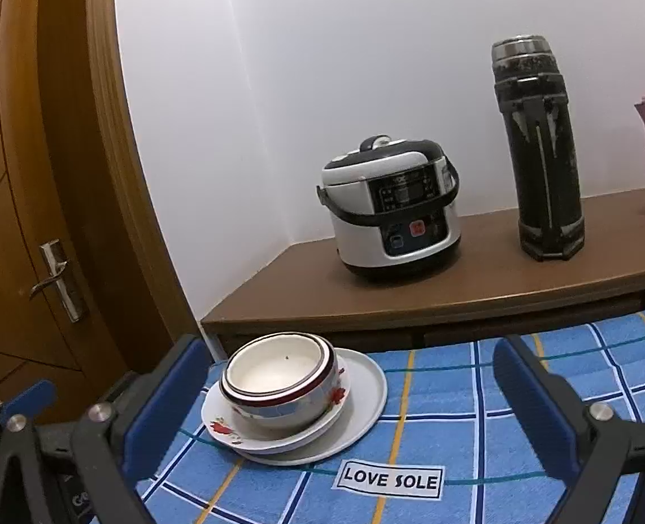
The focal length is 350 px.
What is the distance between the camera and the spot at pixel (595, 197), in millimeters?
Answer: Roughly 613 millimeters.
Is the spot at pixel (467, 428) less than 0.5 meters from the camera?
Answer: Yep.
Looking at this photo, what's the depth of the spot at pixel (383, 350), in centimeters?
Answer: Roughly 47.9 centimeters.
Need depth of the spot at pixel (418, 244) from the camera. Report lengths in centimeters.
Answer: Roughly 49.0 centimeters.
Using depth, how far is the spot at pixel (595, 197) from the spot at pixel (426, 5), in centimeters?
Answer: Roughly 59.4 centimeters.
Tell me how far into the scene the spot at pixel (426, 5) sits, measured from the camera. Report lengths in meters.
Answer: Roughly 0.598 meters.
